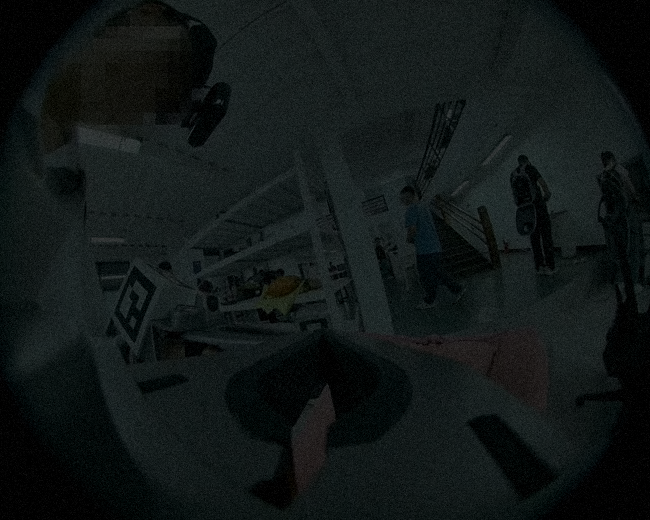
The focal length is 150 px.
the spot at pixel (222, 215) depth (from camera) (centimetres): 127
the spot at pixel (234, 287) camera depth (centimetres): 172
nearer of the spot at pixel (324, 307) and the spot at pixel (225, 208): spot at pixel (324, 307)
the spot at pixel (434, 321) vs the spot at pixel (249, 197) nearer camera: spot at pixel (249, 197)
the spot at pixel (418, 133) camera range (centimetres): 303
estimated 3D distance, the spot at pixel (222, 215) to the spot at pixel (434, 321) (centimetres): 251
